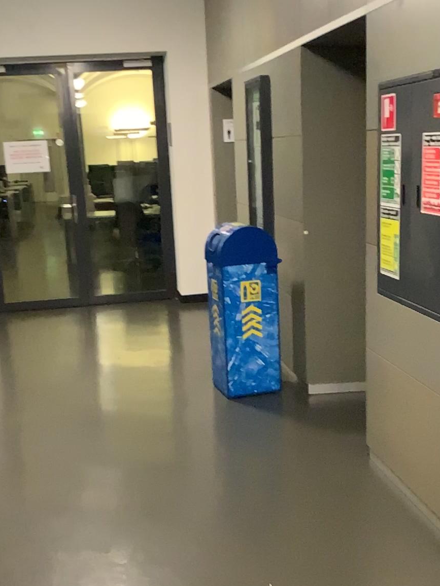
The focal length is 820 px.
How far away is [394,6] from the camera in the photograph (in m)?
3.38

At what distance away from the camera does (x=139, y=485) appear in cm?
384

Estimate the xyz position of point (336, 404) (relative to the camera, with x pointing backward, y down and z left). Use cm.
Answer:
(-494, 68, -71)

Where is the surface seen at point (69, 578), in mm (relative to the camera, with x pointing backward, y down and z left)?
(-3002, 1069, 561)

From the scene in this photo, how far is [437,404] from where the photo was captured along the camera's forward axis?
10.4 ft

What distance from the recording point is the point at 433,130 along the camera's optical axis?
3.15 meters

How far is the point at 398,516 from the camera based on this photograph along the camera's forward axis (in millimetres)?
3415

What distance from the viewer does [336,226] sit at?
5.02m

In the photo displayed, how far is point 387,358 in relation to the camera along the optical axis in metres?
3.75

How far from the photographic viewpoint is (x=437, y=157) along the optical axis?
3.16 m

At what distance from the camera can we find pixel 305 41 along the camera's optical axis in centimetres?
450

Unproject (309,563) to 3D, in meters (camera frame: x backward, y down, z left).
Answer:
(-3.05, 1.02, -0.34)
